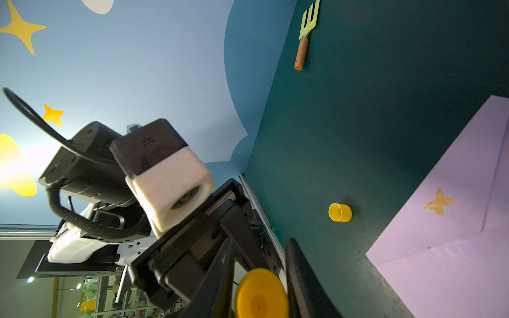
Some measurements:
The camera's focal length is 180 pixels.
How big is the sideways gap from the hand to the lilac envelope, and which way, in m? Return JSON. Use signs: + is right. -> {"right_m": 0.191}
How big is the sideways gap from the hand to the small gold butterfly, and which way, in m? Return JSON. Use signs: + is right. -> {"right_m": 0.199}
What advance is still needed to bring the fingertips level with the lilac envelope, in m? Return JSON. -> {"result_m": 0.063}
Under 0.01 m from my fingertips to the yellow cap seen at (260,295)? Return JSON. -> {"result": false}
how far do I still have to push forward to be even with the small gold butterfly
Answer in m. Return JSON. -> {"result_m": 0.090}
